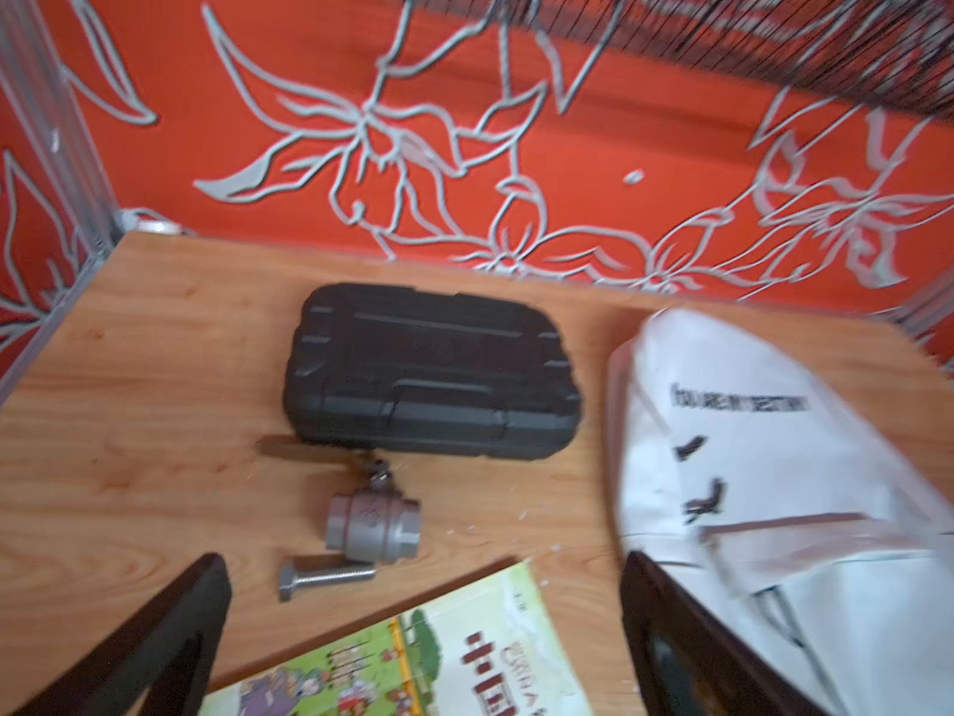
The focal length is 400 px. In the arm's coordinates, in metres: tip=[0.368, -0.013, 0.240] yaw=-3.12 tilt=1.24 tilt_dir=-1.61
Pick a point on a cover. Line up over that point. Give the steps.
Cover: pixel (469, 654)
Going straight down, the gripper lands at: (357, 686)
Gap right in the image ≈ 0.072 m
Gap up in the image ≈ 0.016 m
Image right, in the arm's axes = (cos(yaw), sin(yaw)) = (cos(-3.12), sin(-3.12)) = (-1.000, -0.022)
Image up, in the arm's axes = (-sin(yaw), cos(yaw)) = (0.022, -1.000)
Move = gap right · image right + gap up · image up = 0.072 · (-1.000, -0.022) + 0.016 · (0.022, -1.000) = (-0.072, -0.018) m
Goal = tip + move = (0.368, -0.013) + (-0.072, -0.018) = (0.296, -0.031) m
Length of the move = √((-0.072)² + (-0.018)²) = 0.074 m
Lined up already (within 0.02 m)? 0.074 ≥ 0.02, so no
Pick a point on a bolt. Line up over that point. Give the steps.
Bolt: pixel (358, 570)
Going straight down, the gripper lands at: (357, 686)
Gap right in the image ≈ -0.006 m
Gap up in the image ≈ 0.059 m
Image right, in the arm's axes = (cos(yaw), sin(yaw)) = (cos(-3.12), sin(-3.12)) = (-1.000, -0.022)
Image up, in the arm's axes = (-sin(yaw), cos(yaw)) = (0.022, -1.000)
Move = gap right · image right + gap up · image up = -0.006 · (-1.000, -0.022) + 0.059 · (0.022, -1.000) = (0.007, -0.059) m
Goal = tip + move = (0.368, -0.013) + (0.007, -0.059) = (0.375, -0.072) m
Length of the move = √(0.007² + (-0.059)²) = 0.059 m
Lined up already (within 0.02 m)? 0.059 ≥ 0.02, so no
